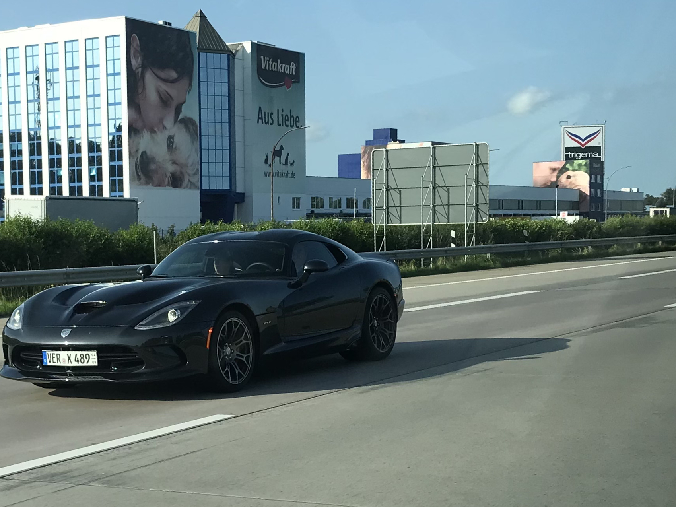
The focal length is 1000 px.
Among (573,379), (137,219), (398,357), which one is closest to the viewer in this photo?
(573,379)

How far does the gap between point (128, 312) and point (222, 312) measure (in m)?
0.77

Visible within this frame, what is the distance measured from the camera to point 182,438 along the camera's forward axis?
6.69 metres

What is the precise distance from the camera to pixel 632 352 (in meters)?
10.9

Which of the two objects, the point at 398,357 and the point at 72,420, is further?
the point at 398,357

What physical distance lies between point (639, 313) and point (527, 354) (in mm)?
5292

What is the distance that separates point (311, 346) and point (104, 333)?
2.21 m

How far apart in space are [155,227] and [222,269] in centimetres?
1835

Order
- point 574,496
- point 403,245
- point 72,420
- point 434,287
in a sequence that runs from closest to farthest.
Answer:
point 574,496 < point 72,420 < point 434,287 < point 403,245

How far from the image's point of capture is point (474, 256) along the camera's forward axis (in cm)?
3345

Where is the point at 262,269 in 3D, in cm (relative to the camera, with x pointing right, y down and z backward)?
(-71, 15, -936)

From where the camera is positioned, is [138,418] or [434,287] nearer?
[138,418]

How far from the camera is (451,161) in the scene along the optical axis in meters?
31.7

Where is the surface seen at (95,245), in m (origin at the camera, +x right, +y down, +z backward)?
(-6.33, -0.20, -26.29)

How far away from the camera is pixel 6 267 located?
22.9m

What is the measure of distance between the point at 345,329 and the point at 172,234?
21538 mm

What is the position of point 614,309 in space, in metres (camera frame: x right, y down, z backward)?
(4.47, 0.90, -16.16)

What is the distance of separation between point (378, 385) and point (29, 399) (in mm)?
2996

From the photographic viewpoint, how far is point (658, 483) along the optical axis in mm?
5398

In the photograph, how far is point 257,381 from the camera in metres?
9.31

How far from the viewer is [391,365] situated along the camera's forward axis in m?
10.2

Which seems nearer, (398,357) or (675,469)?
(675,469)

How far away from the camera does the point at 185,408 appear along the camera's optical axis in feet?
25.8
